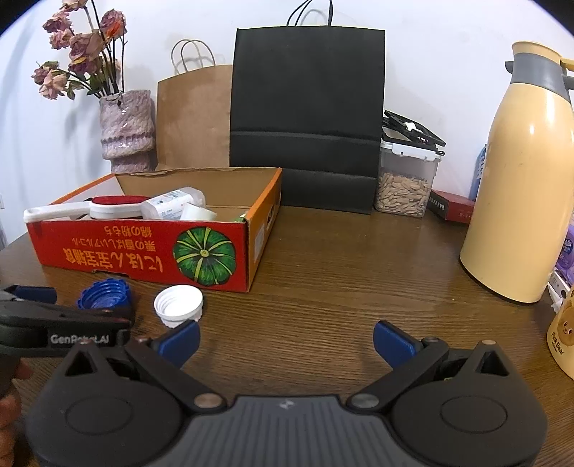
Seen from the camera, which is farther off, the spot at (390,247) or the wooden table at (340,273)?
The spot at (390,247), it's more distant.
Measure how far the wooden table at (340,273) and the spot at (335,276) are from each other. Give it in centimetres. No need to be exact.
Looks like 1 cm.
What's the camera's distance to the spot at (89,252), in centimetres? No need to be exact.
Its depth is about 23 cm.
how far away is the spot at (429,226) from the camera in this shot
Give it in centimetres. No need to be exact.
Around 40 cm.
please estimate depth for the spot at (463,296)
Give it in centimetres. No need to be exact.
It's 24 cm away.
